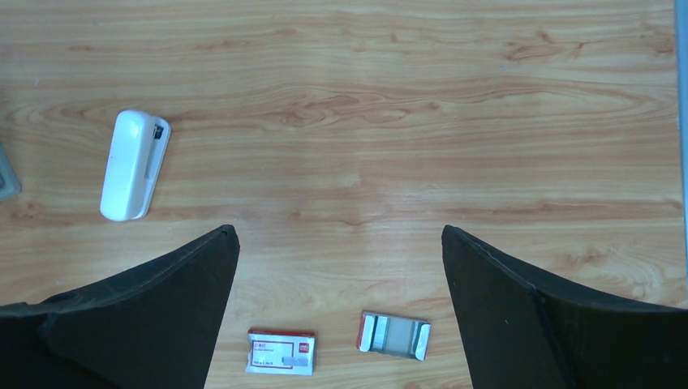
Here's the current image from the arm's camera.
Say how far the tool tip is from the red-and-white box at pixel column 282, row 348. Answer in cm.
roughly 24.8 cm

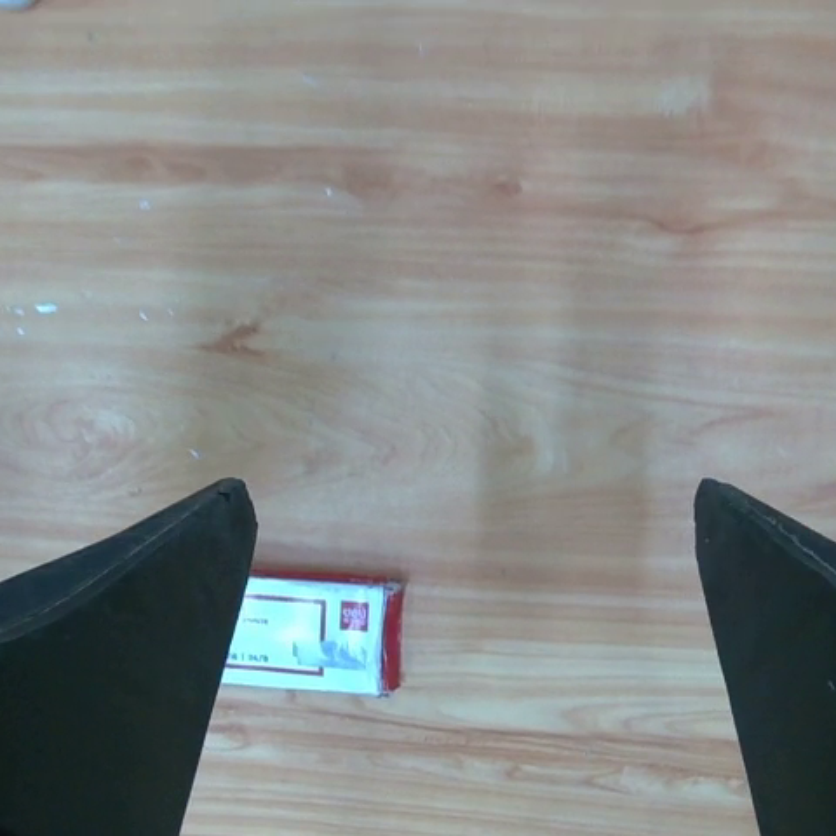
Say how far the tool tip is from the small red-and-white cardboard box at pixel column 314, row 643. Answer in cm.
roughly 13.5 cm

